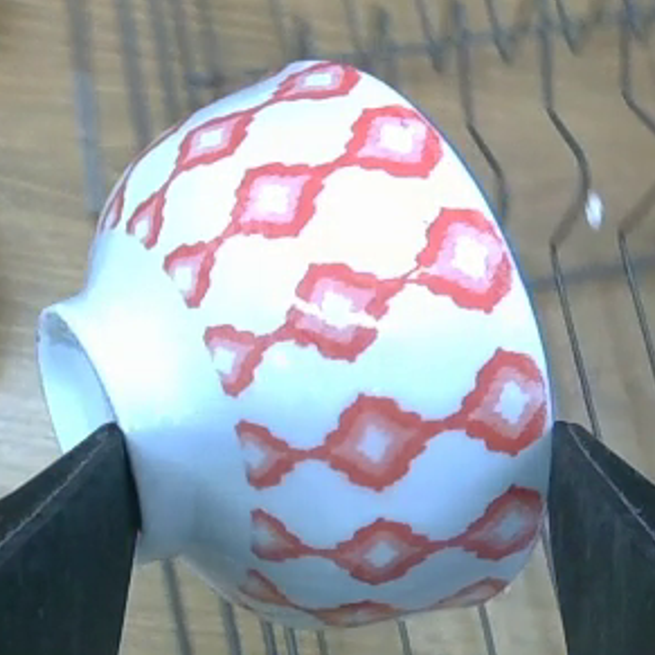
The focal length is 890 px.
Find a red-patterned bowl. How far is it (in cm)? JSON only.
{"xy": [302, 329], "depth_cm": 13.0}
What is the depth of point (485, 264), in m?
0.14
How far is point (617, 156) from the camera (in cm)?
39.4
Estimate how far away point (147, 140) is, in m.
0.38
